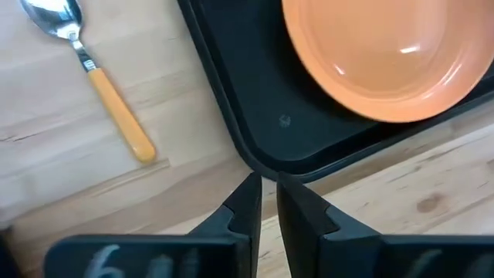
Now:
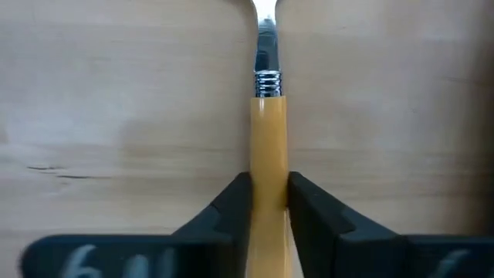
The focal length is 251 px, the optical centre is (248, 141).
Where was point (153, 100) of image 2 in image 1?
[47, 95]
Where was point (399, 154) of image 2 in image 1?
[157, 82]
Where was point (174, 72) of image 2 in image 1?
[51, 81]
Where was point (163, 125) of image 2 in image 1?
[55, 103]
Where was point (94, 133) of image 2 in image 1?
[27, 116]
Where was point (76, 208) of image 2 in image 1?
[29, 153]
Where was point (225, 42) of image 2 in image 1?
[67, 64]
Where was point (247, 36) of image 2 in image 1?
[75, 59]
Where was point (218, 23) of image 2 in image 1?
[61, 58]
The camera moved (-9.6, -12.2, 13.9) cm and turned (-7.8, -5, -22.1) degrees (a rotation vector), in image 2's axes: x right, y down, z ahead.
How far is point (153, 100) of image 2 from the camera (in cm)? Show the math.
In image 1: (47, 95)
Lens distortion: small
Without the rotation = (47, 95) rotated by (7.8, 5, 22.1) degrees = (108, -6)
Shift in y = -6 - 100 = -106 px
Pixels from centre = -6 - 141 = -147 px
Depth = (focal length * move down - pixels from centre * move ahead) / shift = (251 * (-12.2) - (-147) * 13.9) / (-106) = (-3062.2 - (-2043.3)) / (-106) = -1018.9 / (-106) = 9.6 cm
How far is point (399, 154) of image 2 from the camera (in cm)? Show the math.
In image 1: (157, 82)
Lens distortion: small
Without the rotation = (157, 82) rotated by (7.8, 5, 22.1) degrees = (213, 20)
Shift in x = 213 - 399 = -186 px
Pixels from centre = 213 - 248 = -35 px
Depth = (focal length * move right - pixels from centre * move ahead) / shift = (251 * (-9.6) - (-35) * 13.9) / (-186) = (-2409.6 - (-486.5)) / (-186) = -1923.1 / (-186) = 10.3 cm
